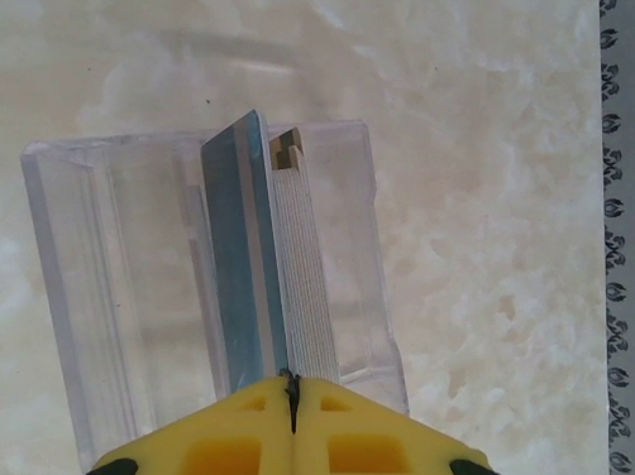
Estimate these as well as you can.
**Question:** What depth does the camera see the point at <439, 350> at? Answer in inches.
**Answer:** Roughly 9.3 in from the viewpoint.

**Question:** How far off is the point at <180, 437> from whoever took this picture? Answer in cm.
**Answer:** 7.0 cm or so.

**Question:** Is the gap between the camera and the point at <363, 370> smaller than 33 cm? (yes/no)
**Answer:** yes

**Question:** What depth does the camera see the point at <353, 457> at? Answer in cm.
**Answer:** 7.3 cm.

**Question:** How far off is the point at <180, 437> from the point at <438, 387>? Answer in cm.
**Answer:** My estimate is 18.9 cm.

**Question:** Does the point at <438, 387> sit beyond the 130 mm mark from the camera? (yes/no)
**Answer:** yes

